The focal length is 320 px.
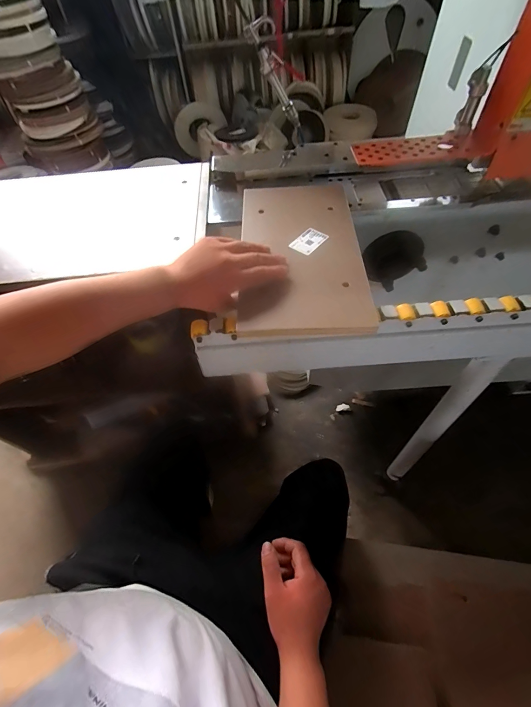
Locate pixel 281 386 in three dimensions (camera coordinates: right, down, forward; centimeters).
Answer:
(6.6, 13.6, 134.5)

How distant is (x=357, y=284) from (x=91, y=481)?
1.264m

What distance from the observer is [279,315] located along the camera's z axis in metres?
0.446

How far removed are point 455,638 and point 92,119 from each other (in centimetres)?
286.4

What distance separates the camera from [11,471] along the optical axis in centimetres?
121.6

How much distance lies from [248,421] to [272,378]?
0.201 m

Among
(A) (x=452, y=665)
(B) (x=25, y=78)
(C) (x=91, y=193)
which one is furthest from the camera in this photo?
(B) (x=25, y=78)

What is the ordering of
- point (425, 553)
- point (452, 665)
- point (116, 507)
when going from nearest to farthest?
point (452, 665) → point (425, 553) → point (116, 507)

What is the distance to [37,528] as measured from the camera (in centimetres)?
118.4

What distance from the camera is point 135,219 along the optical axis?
81.8 centimetres

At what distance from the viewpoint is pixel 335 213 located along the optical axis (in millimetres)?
571

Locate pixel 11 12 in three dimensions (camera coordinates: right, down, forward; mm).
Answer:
(-1201, -1615, 1535)

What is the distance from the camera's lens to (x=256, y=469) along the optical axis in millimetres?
1217

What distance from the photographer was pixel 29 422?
1229 mm

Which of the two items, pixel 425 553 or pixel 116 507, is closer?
pixel 425 553

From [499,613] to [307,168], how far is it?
920mm

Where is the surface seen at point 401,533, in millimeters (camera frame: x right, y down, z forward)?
(453, 598, 1078)

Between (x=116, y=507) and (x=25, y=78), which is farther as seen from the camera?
(x=25, y=78)

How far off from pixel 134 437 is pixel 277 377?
2.007 ft

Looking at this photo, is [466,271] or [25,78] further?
[25,78]

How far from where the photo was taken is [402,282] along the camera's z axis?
76.4 cm

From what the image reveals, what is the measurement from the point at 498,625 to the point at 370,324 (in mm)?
604

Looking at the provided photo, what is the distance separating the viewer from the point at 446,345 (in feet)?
1.616
